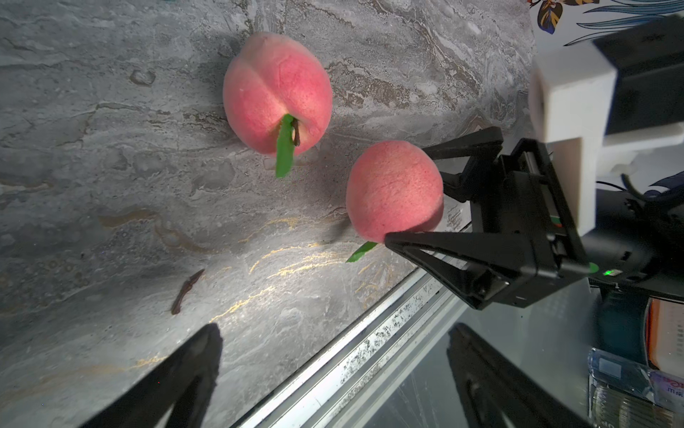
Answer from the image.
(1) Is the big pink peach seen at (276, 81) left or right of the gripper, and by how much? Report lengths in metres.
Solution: Left by 0.036 meters
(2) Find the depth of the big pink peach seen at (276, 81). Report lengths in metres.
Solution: Around 0.143 meters
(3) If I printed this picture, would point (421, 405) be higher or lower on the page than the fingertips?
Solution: Lower
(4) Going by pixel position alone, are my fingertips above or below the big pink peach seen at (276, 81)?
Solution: Below
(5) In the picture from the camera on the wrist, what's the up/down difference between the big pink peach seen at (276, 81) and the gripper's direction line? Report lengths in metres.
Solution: Up by 0.084 meters
